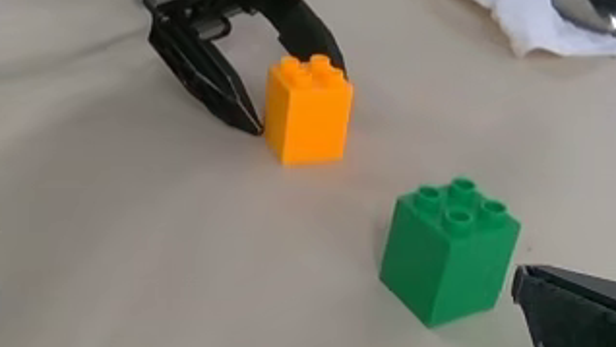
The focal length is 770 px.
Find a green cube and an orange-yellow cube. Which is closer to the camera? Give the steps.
Green cube: pixel (452, 243), depth: about 25.9 cm
Orange-yellow cube: pixel (308, 94), depth: about 34.7 cm
Depths: 25.9 < 34.7
Closer to the camera: green cube
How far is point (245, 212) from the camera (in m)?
0.327
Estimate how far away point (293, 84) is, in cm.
34.9
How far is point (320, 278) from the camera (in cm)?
29.2
